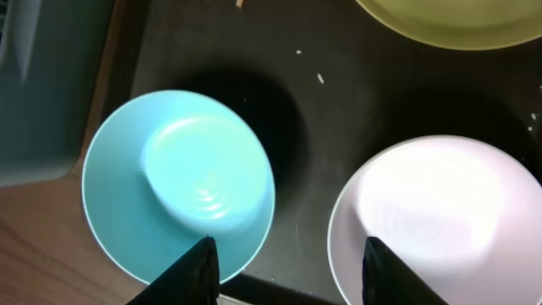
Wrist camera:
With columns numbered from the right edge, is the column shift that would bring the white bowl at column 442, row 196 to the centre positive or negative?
positive

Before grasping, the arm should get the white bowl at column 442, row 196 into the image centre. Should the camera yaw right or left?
right

